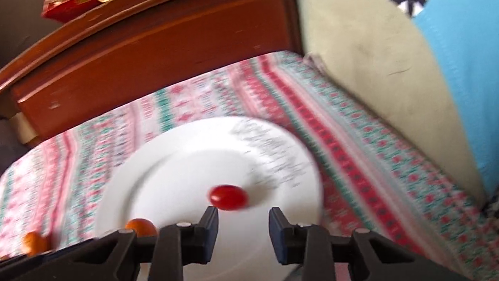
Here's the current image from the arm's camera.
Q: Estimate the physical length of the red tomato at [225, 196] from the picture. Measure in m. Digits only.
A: 0.031
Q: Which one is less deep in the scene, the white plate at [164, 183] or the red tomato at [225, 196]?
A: red tomato
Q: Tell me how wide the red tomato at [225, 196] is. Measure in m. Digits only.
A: 0.020
